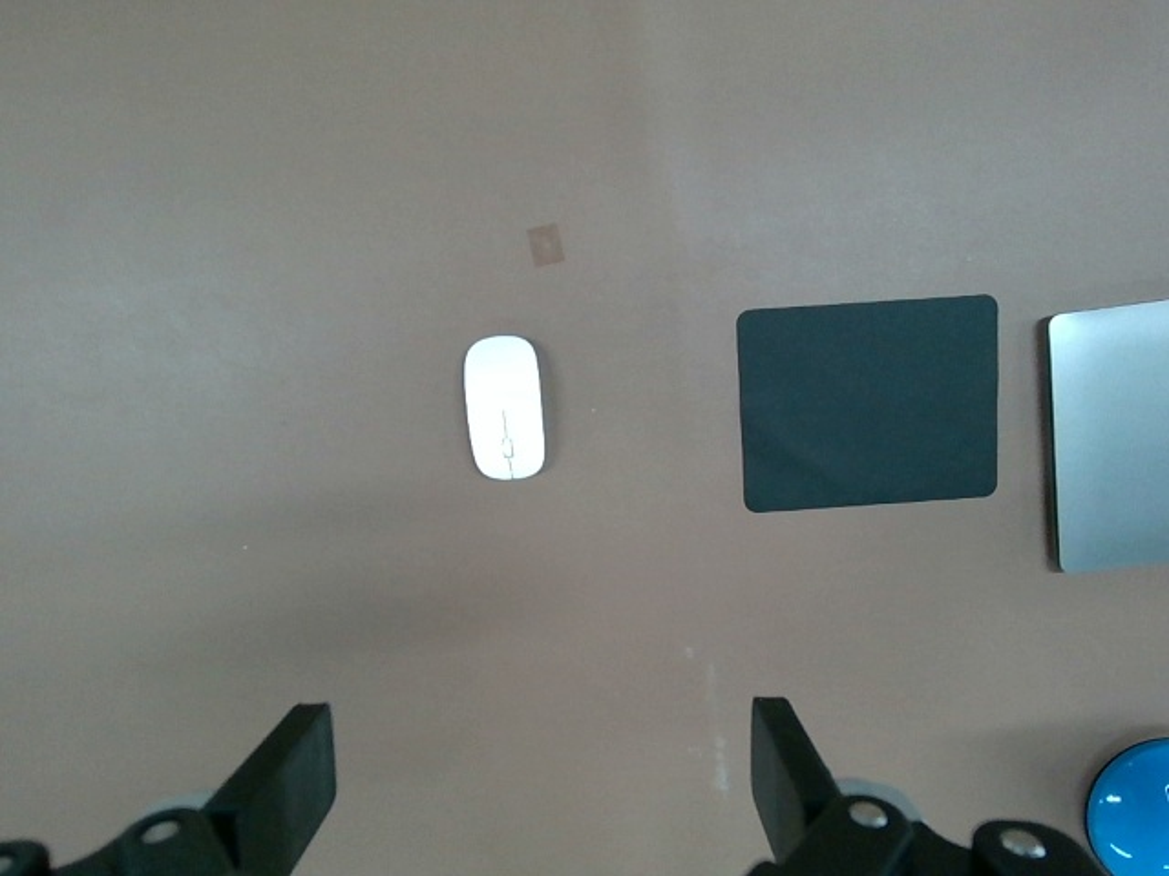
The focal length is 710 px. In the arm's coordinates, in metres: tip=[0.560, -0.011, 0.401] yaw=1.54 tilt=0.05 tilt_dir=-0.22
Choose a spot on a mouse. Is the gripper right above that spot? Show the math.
Mouse: pixel (501, 369)
Going straight down, the gripper lands at: (582, 451)
Gap right in the picture ≈ -0.062 m
Gap up in the picture ≈ 0.067 m
Picture right, in the arm's axes = (cos(yaw), sin(yaw)) = (cos(1.54), sin(1.54)) = (0.031, 1.000)
Picture up, in the arm's axes = (-sin(yaw), cos(yaw)) = (-1.000, 0.031)
Move = gap right × picture right + gap up × picture up = -0.062 × (0.031, 1.000) + 0.067 × (-1.000, 0.031) = (-0.069, -0.060) m
New position = tip + move = (0.560, -0.011) + (-0.069, -0.060) = (0.491, -0.071) m
Distance to move = √((-0.069)² + (-0.060)²) = 0.091 m
Lined up (within 0.02 m)? 0.091 ≥ 0.02, so no
